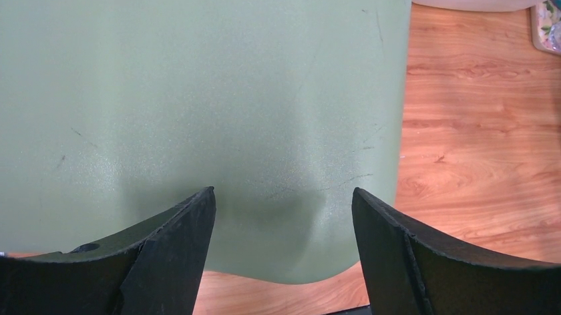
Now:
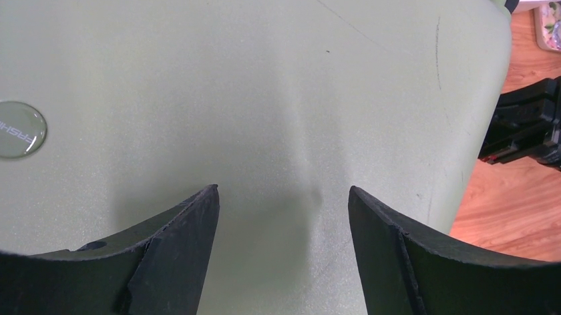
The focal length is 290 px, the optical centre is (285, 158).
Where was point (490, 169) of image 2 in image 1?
[479, 161]
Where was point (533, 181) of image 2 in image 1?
[523, 177]
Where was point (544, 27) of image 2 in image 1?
[541, 28]
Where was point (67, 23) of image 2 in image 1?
out of view
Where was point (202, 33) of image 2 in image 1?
out of view
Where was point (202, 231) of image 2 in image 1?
on the gripper
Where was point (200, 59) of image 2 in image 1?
out of view
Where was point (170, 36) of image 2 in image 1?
out of view
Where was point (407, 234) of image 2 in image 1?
on the gripper
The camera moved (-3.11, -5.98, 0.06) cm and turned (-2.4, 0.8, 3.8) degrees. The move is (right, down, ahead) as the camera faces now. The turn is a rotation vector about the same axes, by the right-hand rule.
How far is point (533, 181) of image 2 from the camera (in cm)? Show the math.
Match in image 1: (523, 177)
Lens distortion: small
Without the rotation = (523, 177) rotated by (2.4, -0.8, -3.8) degrees = (516, 149)
Parallax in y = 149 - 181 = -32 px
Pixels from centre = 149 - 158 = -9 px
Depth = (focal length * move down - pixels from centre * move ahead) / parallax = (290 * (-5.98) - (-9) * 0.06) / (-32) = (-1734.2 - (-0.54)) / (-32) = -1733.66 / (-32) = 54.2 cm
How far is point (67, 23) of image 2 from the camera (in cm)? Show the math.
Match in image 1: out of view, so can't triangulate
Depth ~ 14.8 cm
